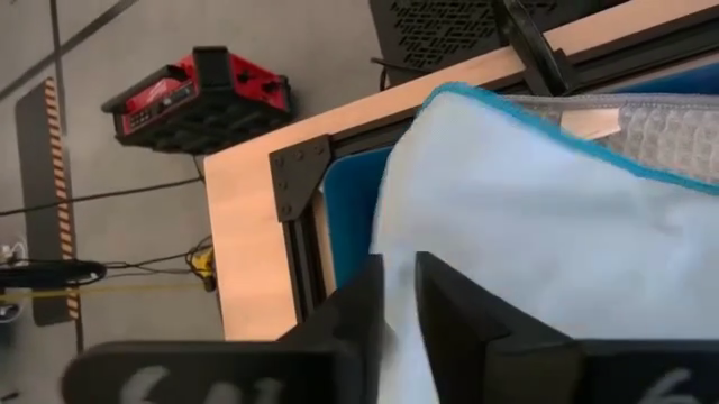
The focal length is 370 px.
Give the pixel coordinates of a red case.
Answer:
[202, 95]

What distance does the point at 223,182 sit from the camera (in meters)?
0.369

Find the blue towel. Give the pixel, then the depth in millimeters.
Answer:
[528, 225], 159 millimeters

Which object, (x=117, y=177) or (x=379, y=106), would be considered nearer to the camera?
(x=379, y=106)

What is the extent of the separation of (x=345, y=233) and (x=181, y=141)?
1283 mm

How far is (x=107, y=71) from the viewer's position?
2017mm

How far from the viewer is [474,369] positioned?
0.062 m

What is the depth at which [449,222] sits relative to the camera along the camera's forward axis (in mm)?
154

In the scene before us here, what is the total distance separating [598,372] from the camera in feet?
0.116

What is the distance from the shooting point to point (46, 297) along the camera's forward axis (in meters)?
2.266

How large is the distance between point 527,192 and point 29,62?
11.107ft

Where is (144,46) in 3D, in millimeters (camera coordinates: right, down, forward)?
(-1136, -830, 1873)

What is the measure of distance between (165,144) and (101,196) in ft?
3.366

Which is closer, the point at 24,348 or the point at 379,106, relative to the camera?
the point at 379,106

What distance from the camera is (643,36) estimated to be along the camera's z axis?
203 millimetres

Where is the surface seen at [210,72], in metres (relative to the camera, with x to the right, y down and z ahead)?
(-0.445, -0.391, 1.058)

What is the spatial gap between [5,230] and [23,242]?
10.27 inches

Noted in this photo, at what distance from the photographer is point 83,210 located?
2080 millimetres

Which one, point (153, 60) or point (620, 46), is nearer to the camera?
point (620, 46)
